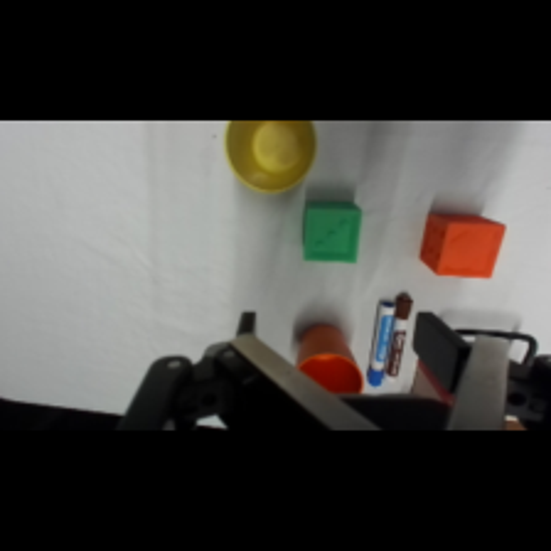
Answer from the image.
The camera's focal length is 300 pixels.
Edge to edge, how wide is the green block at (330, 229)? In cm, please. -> Approximately 5.2cm.
